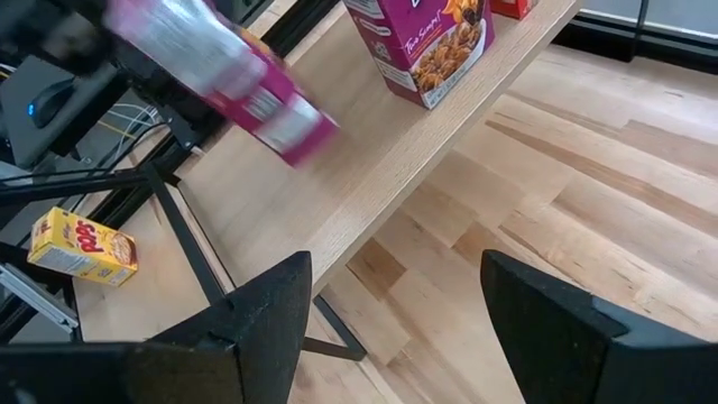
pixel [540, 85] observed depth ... 405 mm
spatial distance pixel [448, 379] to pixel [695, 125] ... 312 mm
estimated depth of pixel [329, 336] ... 376 mm
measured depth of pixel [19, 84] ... 1037 mm
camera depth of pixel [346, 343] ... 365 mm
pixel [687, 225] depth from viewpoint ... 288 mm
